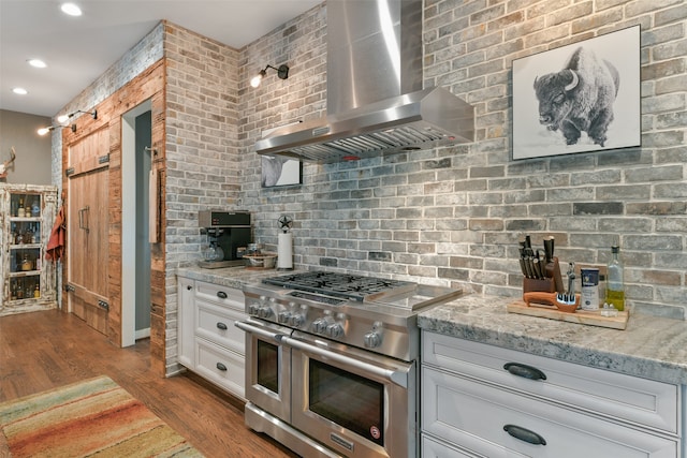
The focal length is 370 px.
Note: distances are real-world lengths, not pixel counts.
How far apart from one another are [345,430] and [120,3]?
3411mm

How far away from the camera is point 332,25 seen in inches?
95.7

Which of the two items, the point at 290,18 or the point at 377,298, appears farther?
the point at 290,18

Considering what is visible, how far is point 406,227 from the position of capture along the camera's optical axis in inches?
93.2

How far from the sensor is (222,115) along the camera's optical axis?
356 cm

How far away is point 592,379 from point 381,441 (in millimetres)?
932

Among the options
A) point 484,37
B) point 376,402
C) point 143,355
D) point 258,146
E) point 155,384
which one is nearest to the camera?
point 376,402

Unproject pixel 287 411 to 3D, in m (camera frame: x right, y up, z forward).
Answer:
(-0.31, -1.02, 2.09)

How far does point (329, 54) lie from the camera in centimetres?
244

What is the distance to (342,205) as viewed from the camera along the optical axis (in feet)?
9.04

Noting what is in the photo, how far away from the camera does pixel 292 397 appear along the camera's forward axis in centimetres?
206

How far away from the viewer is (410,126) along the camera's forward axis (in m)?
1.79

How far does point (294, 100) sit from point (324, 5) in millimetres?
736

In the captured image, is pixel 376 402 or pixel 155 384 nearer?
pixel 376 402

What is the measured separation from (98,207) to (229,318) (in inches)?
119

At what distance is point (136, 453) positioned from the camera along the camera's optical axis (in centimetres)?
212

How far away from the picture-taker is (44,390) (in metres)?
2.91

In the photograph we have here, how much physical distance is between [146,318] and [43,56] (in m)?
2.98

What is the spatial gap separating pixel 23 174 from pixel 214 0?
512cm

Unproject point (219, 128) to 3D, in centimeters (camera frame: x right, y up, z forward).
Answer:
(-117, 95, 354)

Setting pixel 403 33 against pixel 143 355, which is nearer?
pixel 403 33

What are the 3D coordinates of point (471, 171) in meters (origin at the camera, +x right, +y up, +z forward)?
(0.71, 0.32, 2.09)

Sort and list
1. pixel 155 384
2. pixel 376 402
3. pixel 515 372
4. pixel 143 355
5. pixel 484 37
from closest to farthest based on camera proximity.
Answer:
pixel 515 372 → pixel 376 402 → pixel 484 37 → pixel 155 384 → pixel 143 355
